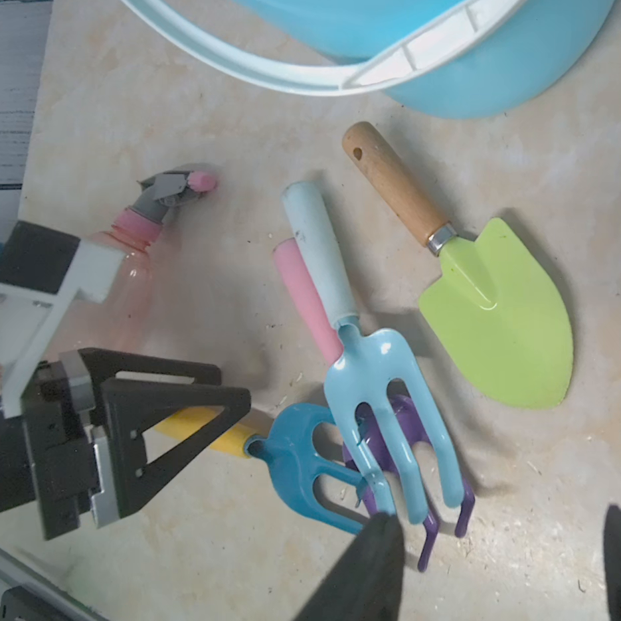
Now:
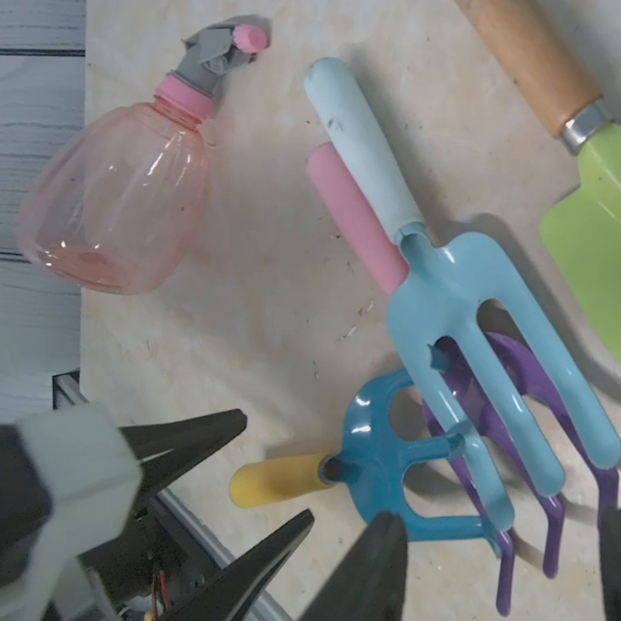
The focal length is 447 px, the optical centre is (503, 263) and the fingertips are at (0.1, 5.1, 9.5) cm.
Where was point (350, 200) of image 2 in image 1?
[305, 289]
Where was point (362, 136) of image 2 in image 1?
[319, 246]
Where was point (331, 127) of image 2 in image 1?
[298, 236]
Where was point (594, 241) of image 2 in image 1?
[454, 308]
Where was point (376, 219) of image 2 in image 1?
[322, 307]
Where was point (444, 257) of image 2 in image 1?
[370, 344]
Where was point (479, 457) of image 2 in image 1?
[383, 492]
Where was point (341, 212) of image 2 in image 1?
[298, 295]
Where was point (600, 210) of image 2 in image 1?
[455, 289]
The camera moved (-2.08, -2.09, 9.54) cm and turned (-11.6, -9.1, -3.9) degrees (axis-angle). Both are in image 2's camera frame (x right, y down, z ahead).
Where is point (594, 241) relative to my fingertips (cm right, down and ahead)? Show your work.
Match in image 1: (454, 308)
Lens distortion: small
Without the rotation = (454, 308) rotated by (11.6, 9.1, 3.9) degrees = (526, 216)
Shift in x = 526 - 594 = -68 px
Pixels from centre = 526 - 503 = 23 px
Depth = (focal length · move right - pixels from centre · move ahead) / shift = (447 · (-2.08) - 23 · 9.54) / (-68) = (-929.76 - 219.42) / (-68) = -1149.18 / (-68) = 16.9 cm
Right of the camera = (x - centre x) · depth / focal length = (594 - 503) · 16.9 / 447 = 3.4 cm
Down from the camera = (y - centre y) · depth / focal length = (241 - 263) · 16.9 / 447 = -0.8 cm
Offset = (right, down, depth) - fingertips = (3.4, -0.8, 16.9) - (0.1, 5.1, 9.5) = (3.3, -5.9, 7.4) cm
Would the fingertips close on that exact spot? no
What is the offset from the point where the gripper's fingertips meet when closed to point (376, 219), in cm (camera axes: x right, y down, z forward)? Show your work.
Match in image 1: (322, 307)
Lens distortion: small, but non-square pixels can throw off triangulation
Estimated depth ≈ 20.7 cm
Right of the camera = (x - centre x) · depth / focal length = (376 - 503) · 20.7 / 447 = -5.9 cm
Down from the camera = (y - centre y) · depth / focal length = (219 - 263) · 20.7 / 447 = -2.0 cm
Offset = (right, down, depth) - fingertips = (-5.9, -2.0, 20.7) - (0.1, 5.1, 9.5) = (-6.0, -7.1, 11.2) cm
Would the fingertips close on that exact spot? no
